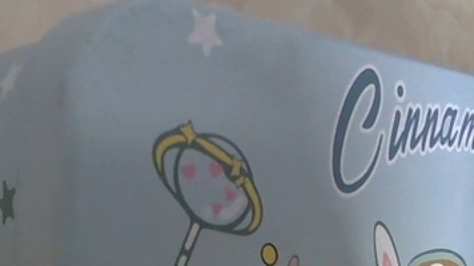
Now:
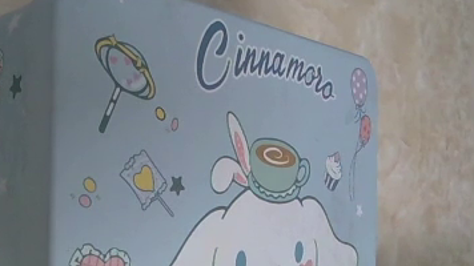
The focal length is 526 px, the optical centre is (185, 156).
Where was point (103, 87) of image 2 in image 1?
[167, 228]
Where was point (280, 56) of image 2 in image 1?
[451, 113]
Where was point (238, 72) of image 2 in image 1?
[394, 152]
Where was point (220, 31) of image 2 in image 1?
[370, 86]
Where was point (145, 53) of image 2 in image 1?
[247, 149]
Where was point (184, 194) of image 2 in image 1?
out of view
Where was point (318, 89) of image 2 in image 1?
out of view
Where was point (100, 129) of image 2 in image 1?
out of view
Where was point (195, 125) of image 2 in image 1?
[324, 260]
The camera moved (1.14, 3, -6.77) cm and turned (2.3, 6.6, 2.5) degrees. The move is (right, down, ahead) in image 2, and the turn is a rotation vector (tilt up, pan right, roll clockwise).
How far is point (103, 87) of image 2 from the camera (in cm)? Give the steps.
Match in image 1: (167, 228)
Lens distortion: small
Corrected for the turn = (167, 228) rotated by (-2.3, -6.6, -2.5) degrees = (109, 253)
Parallax in y = 253 - 87 = 166 px
Pixels from centre = 253 - 156 = 97 px
Depth = (focal length × move down - pixels from centre × move ahead) / parallax = (526 × 3 - 97 × (-6.77)) / 166 = (1578 - (-656.69)) / 166 = 2234.69 / 166 = 13.5 cm
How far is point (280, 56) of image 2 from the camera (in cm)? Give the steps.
Match in image 1: (451, 113)
Lens distortion: small
Corrected for the turn = (451, 113) rotated by (-2.3, -6.6, -2.5) degrees = (377, 126)
Parallax in x = 377 - 280 = 97 px
Pixels from centre = 377 - 185 = 192 px
Depth = (focal length × move right - pixels from centre × move ahead) / parallax = (526 × 1.14 - 192 × (-6.77)) / 97 = (599.64 - (-1299.84)) / 97 = 1899.48 / 97 = 19.6 cm
